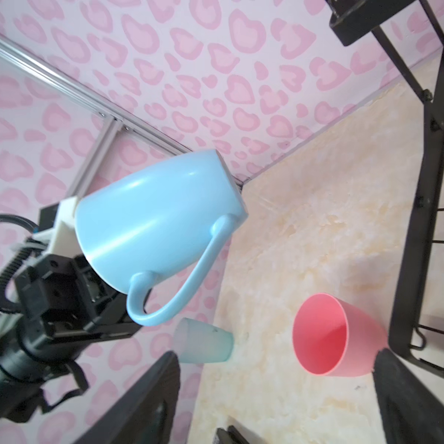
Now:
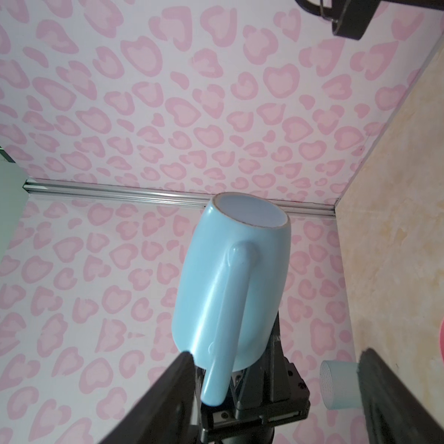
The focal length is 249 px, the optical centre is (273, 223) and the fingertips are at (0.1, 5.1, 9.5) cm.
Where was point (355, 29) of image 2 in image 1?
[346, 36]
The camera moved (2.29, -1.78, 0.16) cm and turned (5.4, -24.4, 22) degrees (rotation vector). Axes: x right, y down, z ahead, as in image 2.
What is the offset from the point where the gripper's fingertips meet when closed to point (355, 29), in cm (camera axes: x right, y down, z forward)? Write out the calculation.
Match in image 1: (346, 36)
Lens distortion: small, but non-square pixels can throw off triangulation
Estimated depth ≈ 16.0 cm
Right of the camera ≈ 5.3 cm
Down from the camera ≈ -11.6 cm
From the fingertips = (right, down, depth) - fingertips = (5.3, -11.6, 16.0) - (0.1, 5.1, 9.5) = (5.2, -16.7, 6.5) cm
Between the fingers? no
